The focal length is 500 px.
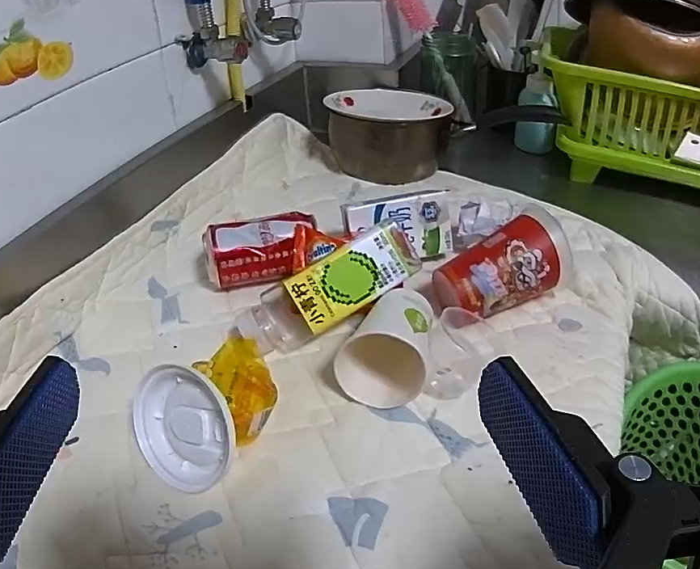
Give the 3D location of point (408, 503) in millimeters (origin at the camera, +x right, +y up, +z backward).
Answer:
(44, -151, -321)

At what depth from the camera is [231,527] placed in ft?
1.001

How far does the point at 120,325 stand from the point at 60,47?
0.283m

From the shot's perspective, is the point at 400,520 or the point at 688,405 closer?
the point at 400,520

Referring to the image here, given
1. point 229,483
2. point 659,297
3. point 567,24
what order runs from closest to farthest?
1. point 229,483
2. point 659,297
3. point 567,24

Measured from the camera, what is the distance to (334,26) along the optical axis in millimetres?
735

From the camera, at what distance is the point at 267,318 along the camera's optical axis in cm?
42.3

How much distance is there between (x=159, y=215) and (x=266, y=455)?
1.028 ft

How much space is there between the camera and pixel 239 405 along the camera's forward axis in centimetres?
34.4

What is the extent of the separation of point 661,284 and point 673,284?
16 mm

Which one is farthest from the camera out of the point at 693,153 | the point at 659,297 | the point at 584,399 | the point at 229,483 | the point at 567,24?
the point at 567,24

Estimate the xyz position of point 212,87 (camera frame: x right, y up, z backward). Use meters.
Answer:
(-0.181, 0.262, -0.609)

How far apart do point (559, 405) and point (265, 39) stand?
0.588 metres

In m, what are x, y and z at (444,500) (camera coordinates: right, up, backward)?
(0.069, -0.151, -0.321)

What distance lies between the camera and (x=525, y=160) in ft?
2.391

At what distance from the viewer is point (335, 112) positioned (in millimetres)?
620

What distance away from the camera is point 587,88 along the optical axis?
57.9 centimetres

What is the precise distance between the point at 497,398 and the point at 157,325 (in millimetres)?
413

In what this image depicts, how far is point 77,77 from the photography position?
1.335 feet

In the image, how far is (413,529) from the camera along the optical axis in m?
0.305

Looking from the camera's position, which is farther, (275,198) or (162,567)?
(275,198)

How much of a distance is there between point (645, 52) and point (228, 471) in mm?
655
